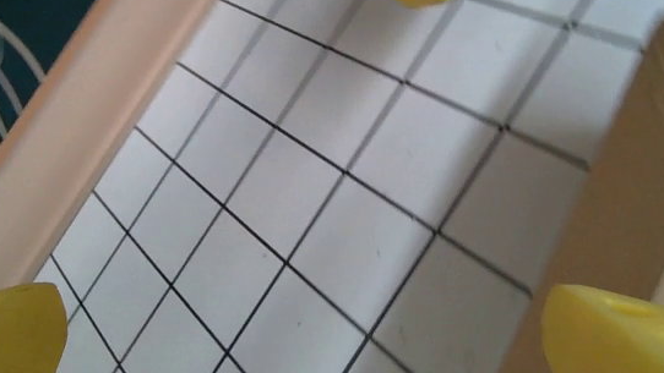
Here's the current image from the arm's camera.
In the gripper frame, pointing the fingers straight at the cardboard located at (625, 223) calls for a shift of 12.9 centimetres to the right and 4.5 centimetres down.
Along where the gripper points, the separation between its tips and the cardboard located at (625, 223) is 8.6 centimetres.
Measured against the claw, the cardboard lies right.
